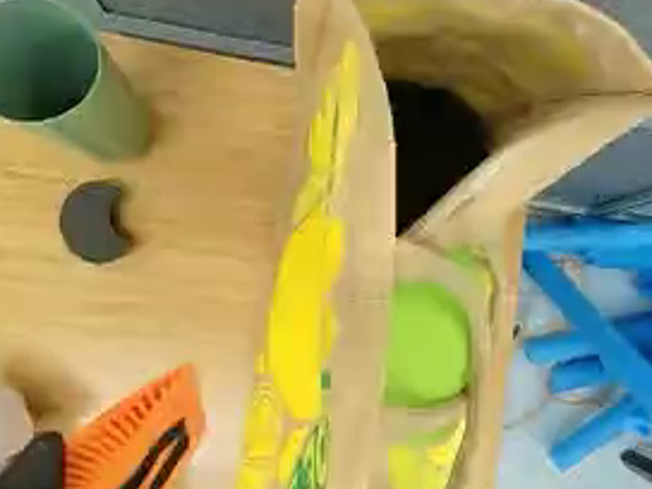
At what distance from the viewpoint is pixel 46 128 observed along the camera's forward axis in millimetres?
427

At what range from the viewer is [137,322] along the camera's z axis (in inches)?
22.58

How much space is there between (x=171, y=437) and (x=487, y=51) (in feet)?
1.12

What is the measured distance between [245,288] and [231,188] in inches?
3.91

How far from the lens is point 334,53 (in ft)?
1.15

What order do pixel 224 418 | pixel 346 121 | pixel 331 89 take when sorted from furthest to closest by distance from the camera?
pixel 224 418 > pixel 331 89 > pixel 346 121

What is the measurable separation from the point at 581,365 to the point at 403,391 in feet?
3.06

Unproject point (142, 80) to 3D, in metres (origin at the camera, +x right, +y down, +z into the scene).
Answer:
(-0.171, -0.158, 0.593)

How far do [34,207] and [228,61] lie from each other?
0.23 m

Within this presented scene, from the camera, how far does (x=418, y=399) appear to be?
1.534ft

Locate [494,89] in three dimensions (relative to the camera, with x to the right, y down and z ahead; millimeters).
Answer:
(147, -135, 483)

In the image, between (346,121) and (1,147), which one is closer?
(346,121)

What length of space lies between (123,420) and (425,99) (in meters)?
0.47

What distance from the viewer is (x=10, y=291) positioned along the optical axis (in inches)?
22.67

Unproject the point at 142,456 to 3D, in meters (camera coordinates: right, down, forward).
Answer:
(-0.044, 0.053, 0.151)

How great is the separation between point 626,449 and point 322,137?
123.0 cm

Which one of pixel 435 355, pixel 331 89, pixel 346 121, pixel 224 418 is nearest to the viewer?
pixel 346 121

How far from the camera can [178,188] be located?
0.58 m

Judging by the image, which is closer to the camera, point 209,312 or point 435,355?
point 435,355

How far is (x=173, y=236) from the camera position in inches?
22.85

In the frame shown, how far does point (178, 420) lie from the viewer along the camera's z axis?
171 mm

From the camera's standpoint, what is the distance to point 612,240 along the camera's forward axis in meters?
1.12
